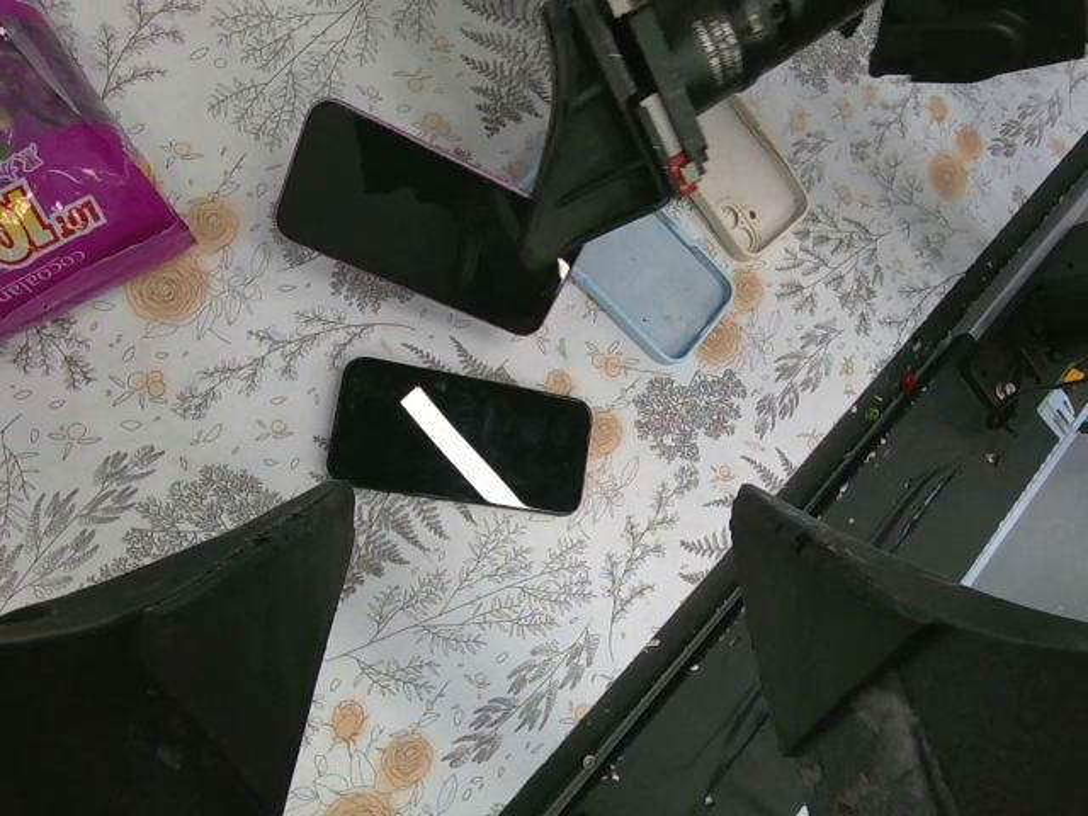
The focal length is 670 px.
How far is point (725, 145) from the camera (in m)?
0.459
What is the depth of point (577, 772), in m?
0.387
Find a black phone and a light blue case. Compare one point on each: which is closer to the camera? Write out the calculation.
Black phone: at (417, 432), depth: about 37.0 cm
Light blue case: at (651, 279), depth: about 42.9 cm
Depths: 37.0 < 42.9
Closer to the camera: black phone
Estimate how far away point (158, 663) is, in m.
0.075
